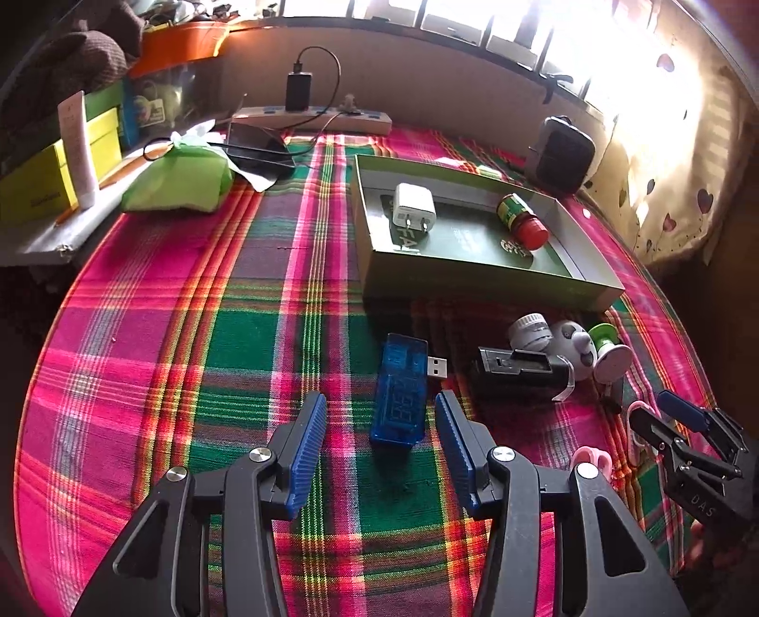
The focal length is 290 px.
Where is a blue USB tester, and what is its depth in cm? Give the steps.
Position in the image: (401, 388)
Edge pixels: (376, 387), (426, 394)
Size in the image = √((426 − 376)² + (394 − 387)²) = 50 px
Actual size ≈ 2.3 cm
Depth = focal length × actual size / size in the image = 290 × 2.3 / 50 = 13.3 cm
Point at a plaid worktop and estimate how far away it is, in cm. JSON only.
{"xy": [199, 332], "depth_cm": 13.9}
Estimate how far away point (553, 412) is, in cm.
14.9
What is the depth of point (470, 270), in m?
0.161
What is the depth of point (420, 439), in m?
0.119
